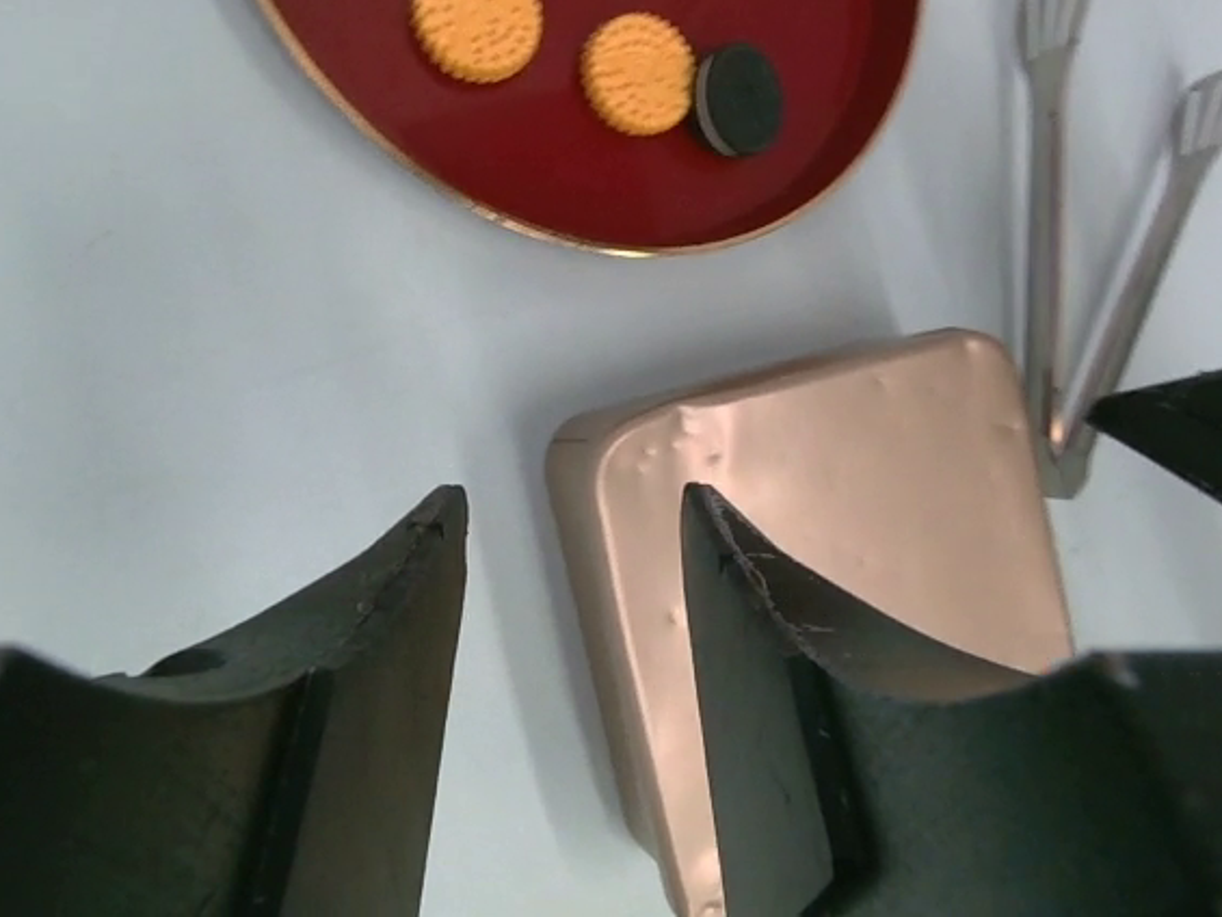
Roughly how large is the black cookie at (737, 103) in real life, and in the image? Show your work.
Physical size ≈ 4.4 cm
Opposite edges: (737, 44), (737, 154)
Size in pixels = 154 - 44 = 110 px
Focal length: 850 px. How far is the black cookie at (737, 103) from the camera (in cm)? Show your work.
Distance from the camera = focal length · physical size / size in pixels = 850 · 4.4 / 110 = 34.0 cm
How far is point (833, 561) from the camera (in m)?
0.295
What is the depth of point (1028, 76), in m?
0.427
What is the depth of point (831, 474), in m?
0.299
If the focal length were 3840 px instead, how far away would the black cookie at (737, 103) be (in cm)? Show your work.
Distance from the camera = focal length · physical size / size in pixels = 3840 · 4.4 / 110 = 153.6 cm
